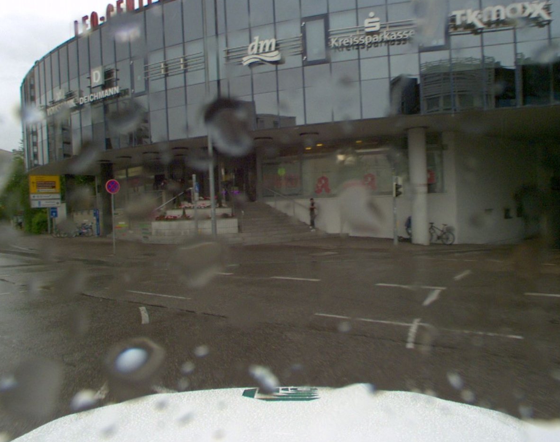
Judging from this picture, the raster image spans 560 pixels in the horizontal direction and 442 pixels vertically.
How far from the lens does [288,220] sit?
81.9 feet

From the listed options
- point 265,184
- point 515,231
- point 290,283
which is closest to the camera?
point 290,283

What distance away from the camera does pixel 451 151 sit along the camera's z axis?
76.8ft

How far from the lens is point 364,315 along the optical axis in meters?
7.07

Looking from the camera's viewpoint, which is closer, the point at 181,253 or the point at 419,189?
the point at 181,253

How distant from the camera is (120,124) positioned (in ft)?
64.8

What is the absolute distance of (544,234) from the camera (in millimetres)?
30316

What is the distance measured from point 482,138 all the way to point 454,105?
319 inches

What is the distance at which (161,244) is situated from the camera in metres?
22.4

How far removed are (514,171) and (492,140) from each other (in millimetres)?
4940

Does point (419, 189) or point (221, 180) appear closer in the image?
point (419, 189)

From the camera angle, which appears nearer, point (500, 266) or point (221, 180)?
point (500, 266)

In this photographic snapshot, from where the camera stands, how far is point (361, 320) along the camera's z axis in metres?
6.79

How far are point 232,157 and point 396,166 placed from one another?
12176 millimetres

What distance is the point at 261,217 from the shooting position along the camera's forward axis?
24.8m

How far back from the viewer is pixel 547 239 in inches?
1189

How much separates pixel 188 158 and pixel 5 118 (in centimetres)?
1933

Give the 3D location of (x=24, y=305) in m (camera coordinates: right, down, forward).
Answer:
(-21.85, 7.10, 39.10)

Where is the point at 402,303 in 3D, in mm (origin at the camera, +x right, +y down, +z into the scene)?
(2065, 1383, 7874)

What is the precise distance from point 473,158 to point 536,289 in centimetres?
1717

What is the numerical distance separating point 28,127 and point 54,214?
7636mm

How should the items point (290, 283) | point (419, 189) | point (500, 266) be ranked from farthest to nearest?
point (419, 189) > point (500, 266) > point (290, 283)

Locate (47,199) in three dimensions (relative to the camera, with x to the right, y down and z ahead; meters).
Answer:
(-20.58, -1.89, 40.19)
